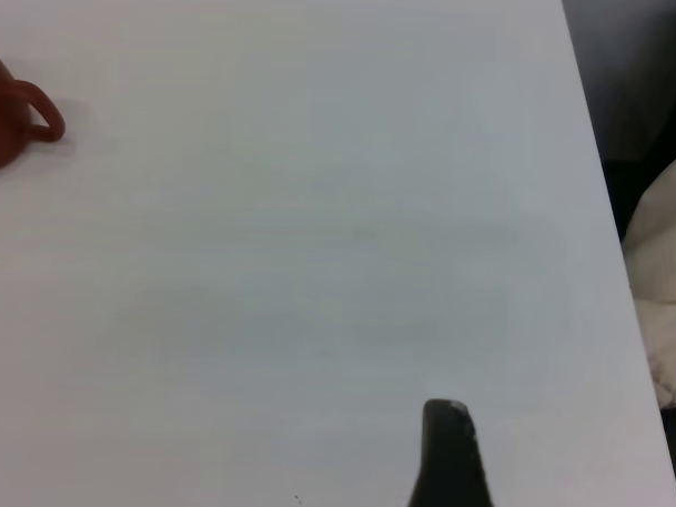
[request] Tell me how far into the scene the surface at (323,357) sits, measured from the camera. Report lengths in centimetres. Answer in JSON.
[reply] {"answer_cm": 46.6}
[request] Tell me how far into the scene the surface at (333,470) sits, measured from the camera. Report lengths in centimetres. Answer in JSON.
[reply] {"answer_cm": 42.8}
[request] Tell me how far into the scene the surface at (41,179) sits, measured from the camera. Report lengths in centimetres. Answer in JSON.
[reply] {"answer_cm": 53.7}
[request] Tell me how far into the scene the surface at (354,314) sits, measured from the camera. Report lengths in centimetres. Answer in JSON.
[reply] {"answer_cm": 48.4}
[request] Tell me how far into the scene the surface at (314,382) sits, measured from the camera. Report lengths in centimetres. Answer in JSON.
[reply] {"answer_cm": 45.7}
[request] Tell me how far into the scene the surface at (411,68) sits, measured from the camera. Report lengths in centimetres. Answer in JSON.
[reply] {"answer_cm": 60.9}
[request] Tell me the distance from the viewpoint to the surface at (93,27). Report lengths in centimetres. Answer in JSON.
[reply] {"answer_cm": 62.5}
[request] Not the pixel distance, the real one: how far is the surface at (41,179) from the surface at (354,314) (centimetres)? Answer in JSON.
[reply] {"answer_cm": 27.1}
